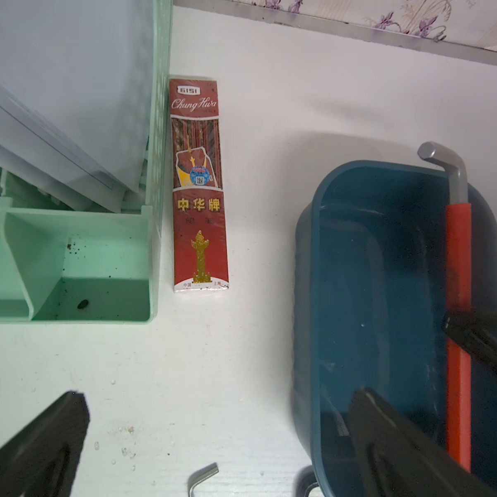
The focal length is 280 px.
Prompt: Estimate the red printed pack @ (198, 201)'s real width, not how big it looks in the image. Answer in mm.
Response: approximately 45 millimetres

